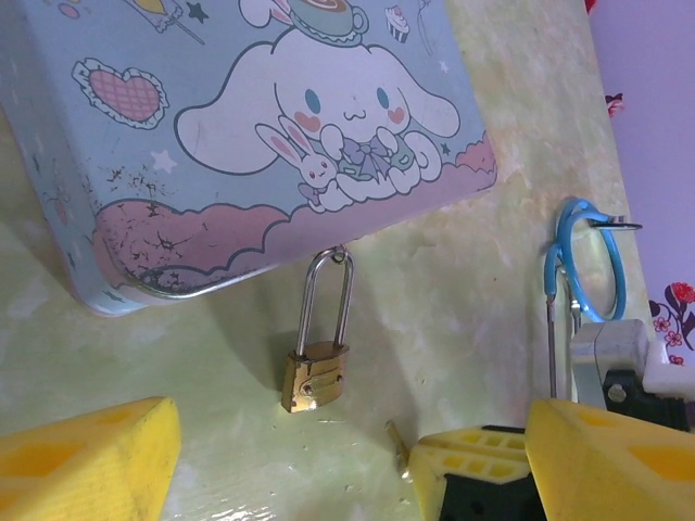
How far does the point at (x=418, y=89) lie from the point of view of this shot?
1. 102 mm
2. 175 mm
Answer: 2. 175 mm
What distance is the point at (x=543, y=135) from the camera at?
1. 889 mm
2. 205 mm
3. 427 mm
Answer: 3. 427 mm
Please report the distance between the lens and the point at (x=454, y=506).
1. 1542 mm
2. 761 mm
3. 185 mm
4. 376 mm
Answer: 3. 185 mm
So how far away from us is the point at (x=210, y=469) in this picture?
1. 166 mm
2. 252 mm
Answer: 1. 166 mm
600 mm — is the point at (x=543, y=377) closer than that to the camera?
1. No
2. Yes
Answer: 2. Yes
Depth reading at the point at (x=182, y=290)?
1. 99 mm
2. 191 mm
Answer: 1. 99 mm
